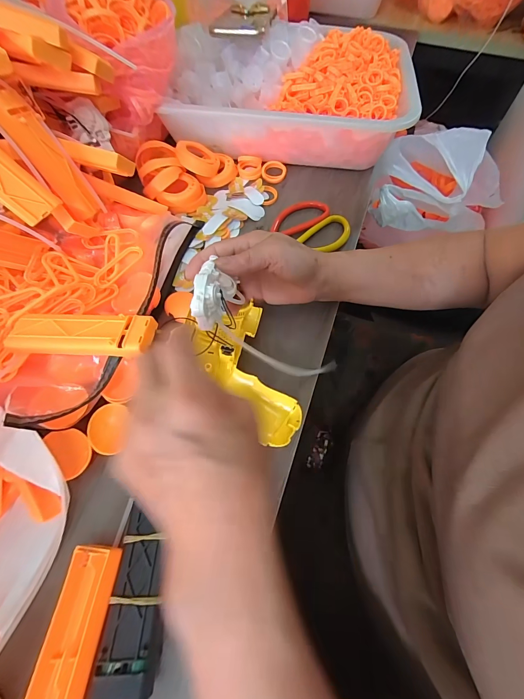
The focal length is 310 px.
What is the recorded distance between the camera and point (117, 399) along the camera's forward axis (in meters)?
0.293

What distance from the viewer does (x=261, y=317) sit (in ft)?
1.029

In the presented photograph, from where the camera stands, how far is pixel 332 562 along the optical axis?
37.5cm

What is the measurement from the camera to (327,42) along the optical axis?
37.4cm

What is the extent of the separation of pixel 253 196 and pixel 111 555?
1.263 feet

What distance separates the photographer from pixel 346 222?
363 mm

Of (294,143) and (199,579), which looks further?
(294,143)

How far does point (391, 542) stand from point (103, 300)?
1.104 ft

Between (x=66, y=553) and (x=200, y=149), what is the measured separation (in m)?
0.449

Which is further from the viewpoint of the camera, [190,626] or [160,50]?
[160,50]

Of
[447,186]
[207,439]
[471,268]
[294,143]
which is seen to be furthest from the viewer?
[447,186]

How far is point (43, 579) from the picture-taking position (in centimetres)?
26.5

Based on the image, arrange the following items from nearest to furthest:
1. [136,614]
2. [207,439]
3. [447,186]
1. [207,439]
2. [136,614]
3. [447,186]

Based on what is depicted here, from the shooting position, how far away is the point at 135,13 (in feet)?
1.003

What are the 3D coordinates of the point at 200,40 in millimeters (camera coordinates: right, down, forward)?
(-86, -444, 381)

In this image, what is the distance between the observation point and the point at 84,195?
31.0 cm

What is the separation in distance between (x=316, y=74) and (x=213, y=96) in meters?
0.149

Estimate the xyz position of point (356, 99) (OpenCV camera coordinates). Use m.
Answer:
(0.131, -0.348, 0.357)

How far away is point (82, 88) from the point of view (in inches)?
11.23

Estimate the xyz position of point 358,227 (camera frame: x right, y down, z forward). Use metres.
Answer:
(0.129, -0.166, 0.366)

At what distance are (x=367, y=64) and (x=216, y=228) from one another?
326mm

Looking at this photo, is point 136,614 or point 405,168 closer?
point 136,614

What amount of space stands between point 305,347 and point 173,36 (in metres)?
0.412
